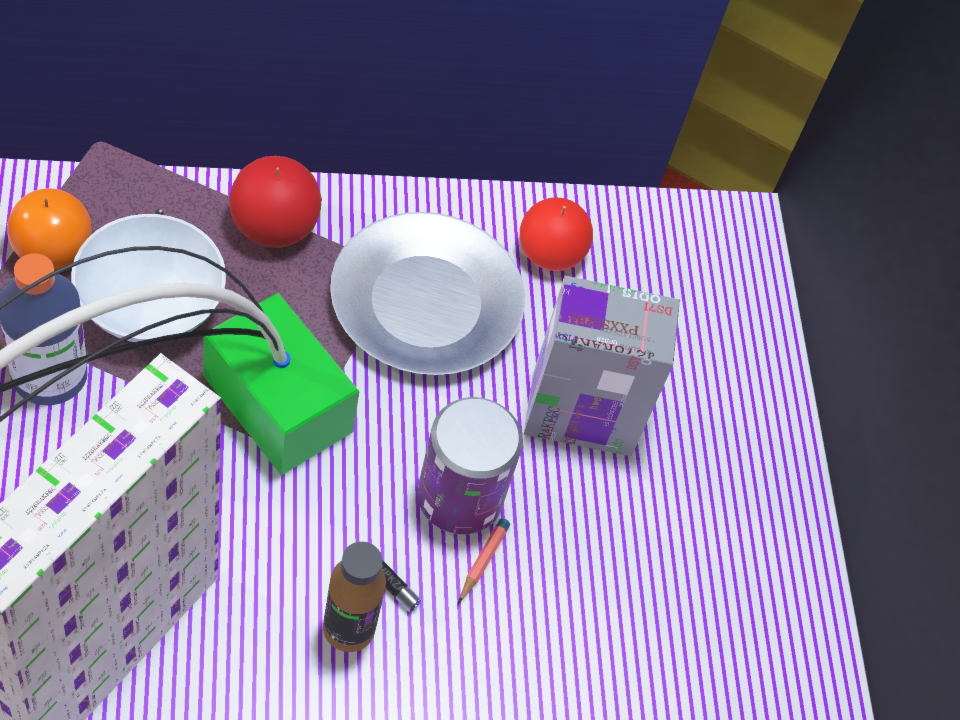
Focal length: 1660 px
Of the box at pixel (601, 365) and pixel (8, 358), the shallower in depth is pixel (8, 358).
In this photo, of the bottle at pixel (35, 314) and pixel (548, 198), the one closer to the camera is the bottle at pixel (35, 314).
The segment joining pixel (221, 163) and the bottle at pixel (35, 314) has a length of 2.6 feet.
